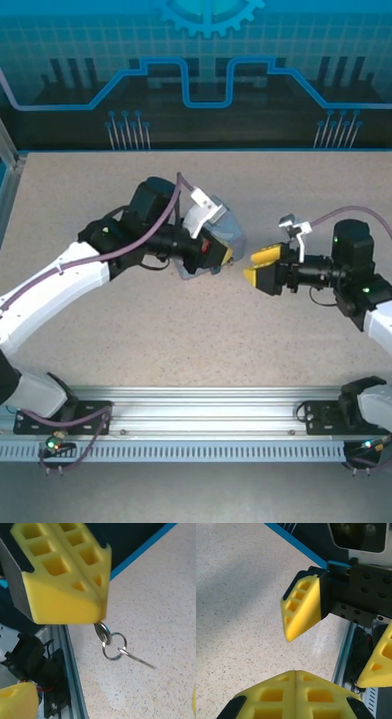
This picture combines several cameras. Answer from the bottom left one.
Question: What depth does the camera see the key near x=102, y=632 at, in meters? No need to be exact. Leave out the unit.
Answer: 0.12

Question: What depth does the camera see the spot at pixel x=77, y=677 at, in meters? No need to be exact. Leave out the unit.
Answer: 0.52

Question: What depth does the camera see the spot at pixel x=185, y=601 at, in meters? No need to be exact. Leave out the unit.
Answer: 0.45

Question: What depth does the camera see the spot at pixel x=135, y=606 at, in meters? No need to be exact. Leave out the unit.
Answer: 0.55

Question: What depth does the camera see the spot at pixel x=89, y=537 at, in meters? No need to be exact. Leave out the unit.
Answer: 0.12

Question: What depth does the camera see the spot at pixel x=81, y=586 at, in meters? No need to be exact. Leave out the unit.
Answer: 0.11

